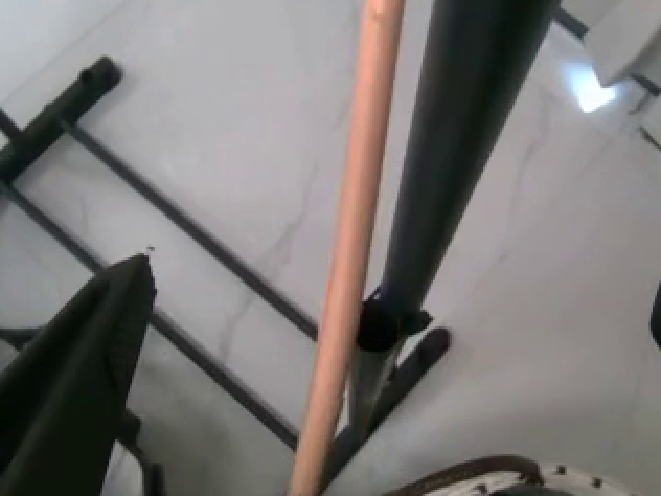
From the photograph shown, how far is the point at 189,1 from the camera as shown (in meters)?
1.252

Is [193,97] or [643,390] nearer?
[643,390]

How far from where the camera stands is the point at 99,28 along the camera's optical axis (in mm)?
1237

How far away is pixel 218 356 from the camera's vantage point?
1.046 meters

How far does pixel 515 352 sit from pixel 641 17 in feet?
1.800

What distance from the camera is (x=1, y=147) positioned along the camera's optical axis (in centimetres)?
116.0

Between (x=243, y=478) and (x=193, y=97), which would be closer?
(x=243, y=478)

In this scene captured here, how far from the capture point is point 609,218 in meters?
1.108

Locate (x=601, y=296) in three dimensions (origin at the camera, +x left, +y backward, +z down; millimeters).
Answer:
(-434, -1068, 78)

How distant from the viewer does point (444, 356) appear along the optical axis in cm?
103.9

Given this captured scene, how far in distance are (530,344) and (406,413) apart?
22.3 centimetres

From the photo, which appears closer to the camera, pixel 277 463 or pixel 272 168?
pixel 277 463

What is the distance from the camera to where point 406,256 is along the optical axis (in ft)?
0.838

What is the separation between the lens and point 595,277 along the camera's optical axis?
1078mm

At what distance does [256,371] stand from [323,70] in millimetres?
537

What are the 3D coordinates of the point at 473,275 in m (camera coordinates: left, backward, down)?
(-0.229, -1.083, 0.045)

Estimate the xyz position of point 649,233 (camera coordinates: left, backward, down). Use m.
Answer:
(-0.525, -1.099, -0.024)

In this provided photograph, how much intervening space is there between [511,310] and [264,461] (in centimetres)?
44.8

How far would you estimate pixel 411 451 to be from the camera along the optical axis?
0.998 meters

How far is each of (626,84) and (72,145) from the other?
95.7 centimetres

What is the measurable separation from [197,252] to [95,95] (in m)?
0.334
